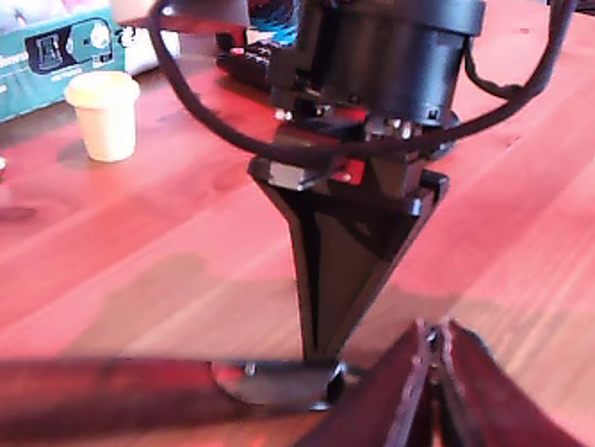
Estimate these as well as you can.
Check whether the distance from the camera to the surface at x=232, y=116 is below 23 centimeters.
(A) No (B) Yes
(A)
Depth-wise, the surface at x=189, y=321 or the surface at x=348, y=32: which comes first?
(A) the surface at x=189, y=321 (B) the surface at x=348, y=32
(B)
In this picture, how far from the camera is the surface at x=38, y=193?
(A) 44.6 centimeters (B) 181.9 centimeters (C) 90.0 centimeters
(A)
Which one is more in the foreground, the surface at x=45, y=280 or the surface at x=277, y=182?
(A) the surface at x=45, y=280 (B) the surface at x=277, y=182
(B)
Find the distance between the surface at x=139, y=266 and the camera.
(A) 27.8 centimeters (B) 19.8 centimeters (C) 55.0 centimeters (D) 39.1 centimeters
(D)
